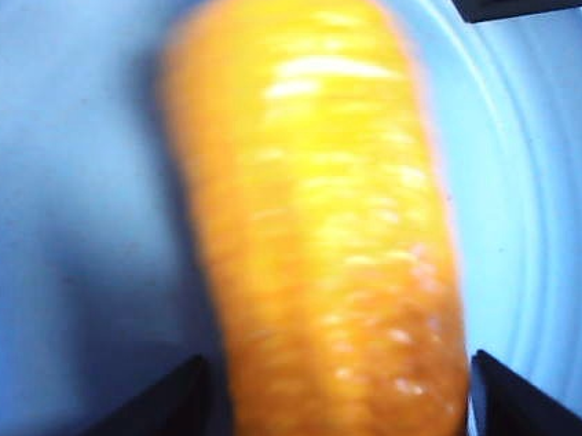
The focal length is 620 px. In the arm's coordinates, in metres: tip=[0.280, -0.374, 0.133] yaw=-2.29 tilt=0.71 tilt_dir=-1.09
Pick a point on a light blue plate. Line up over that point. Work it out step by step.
Light blue plate: at (29, 165)
Going straight down, the gripper lands at: (347, 370)
Error right in the image ≈ -0.064 m
Error up in the image ≈ 0.043 m
Image right, in the arm's axes = (cos(yaw), sin(yaw)) = (cos(-2.29), sin(-2.29)) = (-0.659, -0.752)
Image up, in the arm's axes = (-sin(yaw), cos(yaw)) = (0.752, -0.659)
Move = error right · image right + error up · image up = -0.064 · (-0.659, -0.752) + 0.043 · (0.752, -0.659) = (0.075, 0.020) m
New position = tip + move = (0.280, -0.374) + (0.075, 0.020) = (0.355, -0.354) m
Length of the move = √(0.075² + 0.020²) = 0.078 m
Lined up before the move (within 0.02 m)? 0.078 ≥ 0.02, so no
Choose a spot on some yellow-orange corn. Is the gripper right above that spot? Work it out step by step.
Yellow-orange corn: at (318, 263)
Going straight down, the gripper lands at: (347, 370)
Error right in the image ≈ -0.010 m
Error up in the image ≈ 0.018 m
Image right, in the arm's axes = (cos(yaw), sin(yaw)) = (cos(-2.29), sin(-2.29)) = (-0.659, -0.752)
Image up, in the arm's axes = (-sin(yaw), cos(yaw)) = (0.752, -0.659)
Move = error right · image right + error up · image up = -0.010 · (-0.659, -0.752) + 0.018 · (0.752, -0.659) = (0.020, -0.004) m
New position = tip + move = (0.280, -0.374) + (0.020, -0.004) = (0.300, -0.378) m
Length of the move = √(0.020² + (-0.004)²) = 0.02040 m
Lined up (within 0.02 m)? 0.02040 ≥ 0.02, so no
